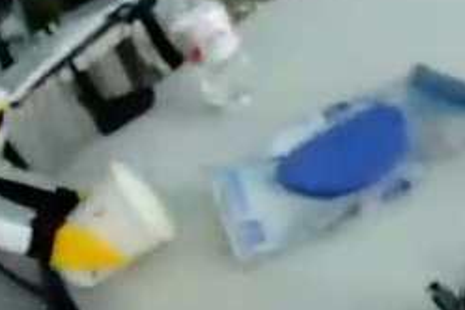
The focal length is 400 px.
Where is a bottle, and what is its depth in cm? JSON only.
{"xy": [197, 21], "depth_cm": 36.7}
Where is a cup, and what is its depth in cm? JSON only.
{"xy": [122, 223], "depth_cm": 25.3}
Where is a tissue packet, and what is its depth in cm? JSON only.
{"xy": [267, 219], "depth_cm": 27.4}
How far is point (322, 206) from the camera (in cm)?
26.9
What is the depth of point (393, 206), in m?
0.252
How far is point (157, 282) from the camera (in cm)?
28.4
